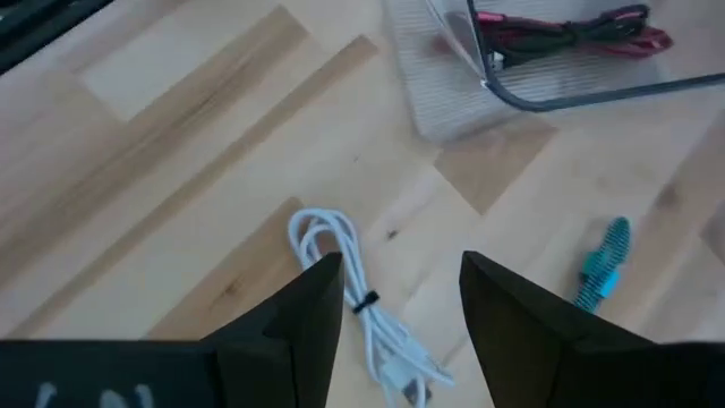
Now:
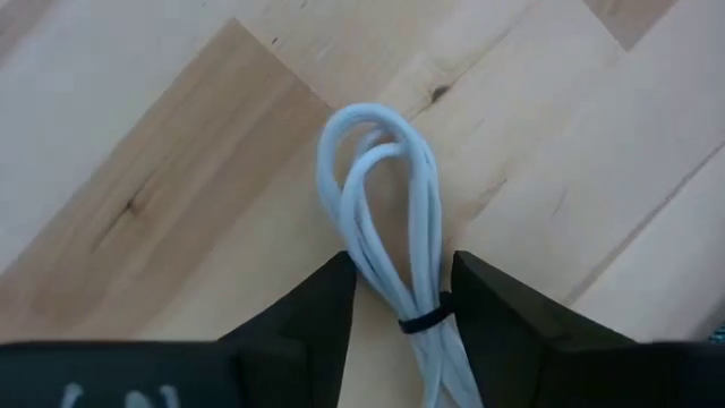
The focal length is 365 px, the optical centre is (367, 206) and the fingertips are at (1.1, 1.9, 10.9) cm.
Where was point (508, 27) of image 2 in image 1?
[424, 204]
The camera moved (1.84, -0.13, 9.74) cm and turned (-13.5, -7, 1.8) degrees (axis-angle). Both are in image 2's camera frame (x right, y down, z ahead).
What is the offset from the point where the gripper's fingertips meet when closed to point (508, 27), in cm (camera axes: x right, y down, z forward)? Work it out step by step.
In image 1: (424, 204)
Lens distortion: small
Without the rotation = (424, 204) rotated by (13.5, 7, -1.8) degrees = (472, 112)
Disparity in y = 112 - 27 = 85 px
Pixels from centre = 112 - 206 = -94 px
Depth = (focal length * move down - pixels from centre * move ahead) / disparity = (365 * (-0.13) - (-94) * 9.74) / 85 = (-47.45 - (-915.56)) / 85 = 868.11 / 85 = 10.2 cm
Right of the camera = (x - centre x) * depth / focal length = (508 - 367) * 10.2 / 365 = 3.9 cm
Down from the camera = (y - centre y) * depth / focal length = (27 - 206) * 10.2 / 365 = -5.0 cm
From the fingertips = (right, down, depth) - fingertips = (3.9, -5.0, 10.2) - (1.1, 1.9, 10.9) = (2.8, -6.9, -0.7) cm
Between the fingers? no
